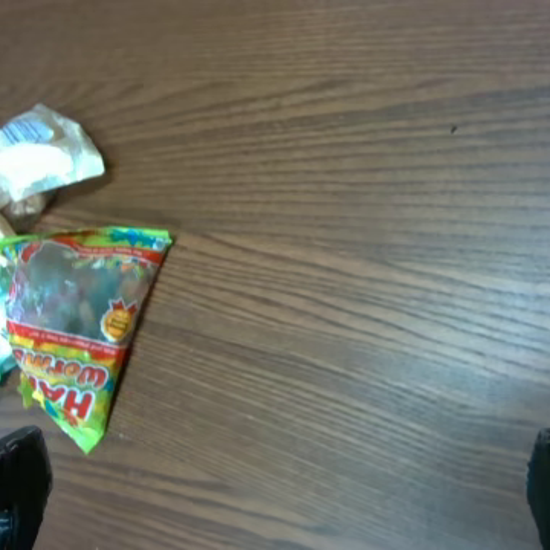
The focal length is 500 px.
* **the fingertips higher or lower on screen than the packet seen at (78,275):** lower
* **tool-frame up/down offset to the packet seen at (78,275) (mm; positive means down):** 82
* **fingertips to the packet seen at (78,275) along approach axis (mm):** 256
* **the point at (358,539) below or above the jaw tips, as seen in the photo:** below
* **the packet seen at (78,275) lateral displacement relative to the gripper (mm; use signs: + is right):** -154
